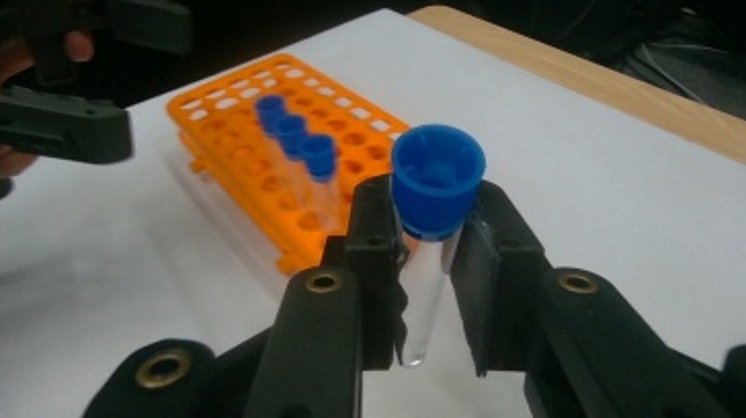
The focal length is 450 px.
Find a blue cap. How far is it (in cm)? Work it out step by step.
Location: (318, 144)
Opposite edges: (317, 136), (317, 181)
Apparent size = 181 - 136 = 45 px
Actual size ≈ 2.1 cm
Depth = focal length * actual size / apparent size = 450 * 2.1 / 45 = 21.0 cm
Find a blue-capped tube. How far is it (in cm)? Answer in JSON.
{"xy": [439, 164], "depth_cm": 7.4}
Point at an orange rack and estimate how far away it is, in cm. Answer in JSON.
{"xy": [210, 111], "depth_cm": 35.9}
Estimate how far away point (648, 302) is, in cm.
26.5
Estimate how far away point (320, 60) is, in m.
0.508
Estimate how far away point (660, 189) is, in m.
0.331
